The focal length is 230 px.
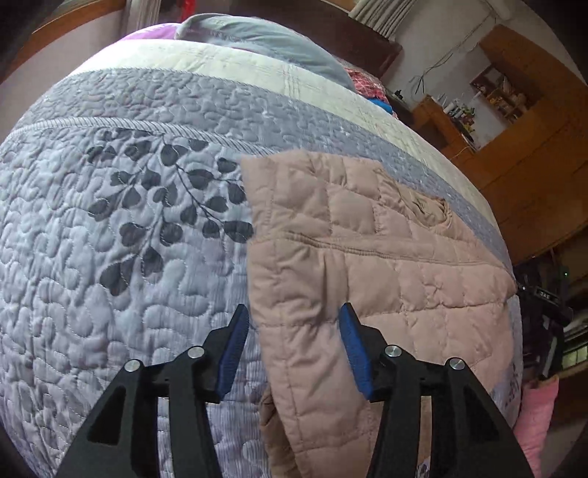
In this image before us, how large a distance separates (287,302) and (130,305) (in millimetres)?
109

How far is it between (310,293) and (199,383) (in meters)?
0.07

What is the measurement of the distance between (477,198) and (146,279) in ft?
3.07

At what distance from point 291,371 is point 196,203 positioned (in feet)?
0.48

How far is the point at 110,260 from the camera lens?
12.3 centimetres

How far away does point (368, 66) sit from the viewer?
1736 millimetres

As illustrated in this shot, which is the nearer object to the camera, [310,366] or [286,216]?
[310,366]

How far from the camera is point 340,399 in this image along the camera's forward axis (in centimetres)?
9.2

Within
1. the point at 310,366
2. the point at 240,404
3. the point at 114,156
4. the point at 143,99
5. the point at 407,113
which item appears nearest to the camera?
the point at 310,366

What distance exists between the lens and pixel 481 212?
0.56 metres

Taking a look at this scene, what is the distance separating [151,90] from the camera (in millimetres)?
194

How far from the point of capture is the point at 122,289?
12.2cm

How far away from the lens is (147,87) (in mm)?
192

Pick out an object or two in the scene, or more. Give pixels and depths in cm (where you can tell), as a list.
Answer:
- bed (110,257): 12.4 cm
- tan quilted jacket (368,235)

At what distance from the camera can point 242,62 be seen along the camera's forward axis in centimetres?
31.5

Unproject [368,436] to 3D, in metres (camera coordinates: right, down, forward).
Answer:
(0.041, 0.103, 0.087)

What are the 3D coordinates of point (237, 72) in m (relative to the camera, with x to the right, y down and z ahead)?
(-0.096, -0.303, 0.289)

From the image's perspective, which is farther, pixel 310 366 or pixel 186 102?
pixel 186 102
